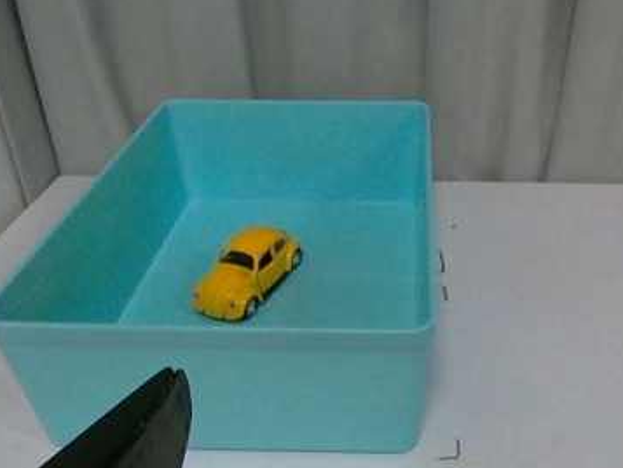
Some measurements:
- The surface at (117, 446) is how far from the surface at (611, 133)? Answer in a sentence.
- The distance of the surface at (611, 133) from the surface at (117, 446) is about 622 mm.
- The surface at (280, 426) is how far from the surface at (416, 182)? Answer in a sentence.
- The distance of the surface at (416, 182) from the surface at (280, 426) is about 288 mm.
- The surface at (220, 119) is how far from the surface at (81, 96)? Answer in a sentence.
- The distance of the surface at (81, 96) from the surface at (220, 119) is about 141 mm.
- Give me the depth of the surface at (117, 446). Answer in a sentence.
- Seen from the camera, the surface at (117, 446) lies at a depth of 84 mm.
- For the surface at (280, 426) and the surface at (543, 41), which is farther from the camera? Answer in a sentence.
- Between the surface at (280, 426) and the surface at (543, 41), the object deeper in the scene is the surface at (543, 41).
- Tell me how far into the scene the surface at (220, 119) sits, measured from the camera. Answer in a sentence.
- The surface at (220, 119) has a depth from the camera of 618 mm.
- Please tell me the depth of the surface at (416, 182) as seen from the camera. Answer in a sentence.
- The surface at (416, 182) appears at a camera distance of 615 mm.
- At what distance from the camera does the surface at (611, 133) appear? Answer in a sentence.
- The surface at (611, 133) has a depth from the camera of 616 mm.
